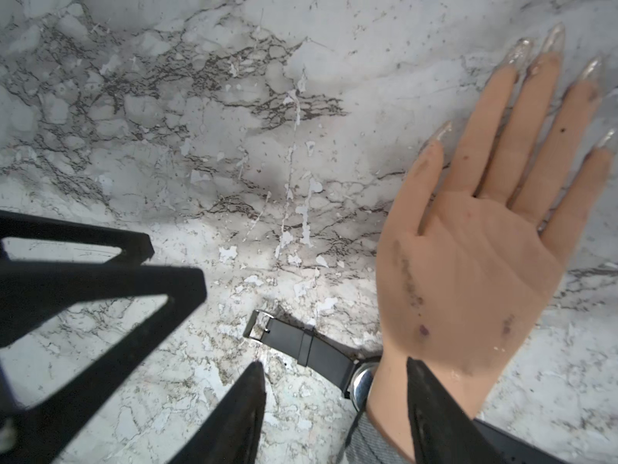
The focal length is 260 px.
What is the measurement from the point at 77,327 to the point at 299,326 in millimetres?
206

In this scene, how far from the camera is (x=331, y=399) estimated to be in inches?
7.08

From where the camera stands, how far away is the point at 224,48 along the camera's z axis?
19.8 cm

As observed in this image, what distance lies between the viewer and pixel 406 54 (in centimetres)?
16.1

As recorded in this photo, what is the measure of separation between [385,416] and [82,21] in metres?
0.359

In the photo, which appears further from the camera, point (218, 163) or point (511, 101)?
point (218, 163)

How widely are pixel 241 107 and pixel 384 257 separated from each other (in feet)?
0.478

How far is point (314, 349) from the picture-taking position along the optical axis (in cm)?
18.0

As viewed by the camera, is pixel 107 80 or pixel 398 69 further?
pixel 107 80

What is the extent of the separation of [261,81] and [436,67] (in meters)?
0.119

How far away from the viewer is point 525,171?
5.03 inches

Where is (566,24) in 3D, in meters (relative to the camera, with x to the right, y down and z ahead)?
(0.147, -0.110, 0.136)

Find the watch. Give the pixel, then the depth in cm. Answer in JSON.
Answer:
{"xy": [317, 353], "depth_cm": 17.9}

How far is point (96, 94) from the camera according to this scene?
0.233 metres

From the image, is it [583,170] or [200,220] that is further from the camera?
[200,220]

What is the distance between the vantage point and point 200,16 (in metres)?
0.203

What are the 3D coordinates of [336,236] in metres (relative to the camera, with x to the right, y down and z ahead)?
(0.019, 0.003, 0.177)

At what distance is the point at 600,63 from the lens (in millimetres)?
132
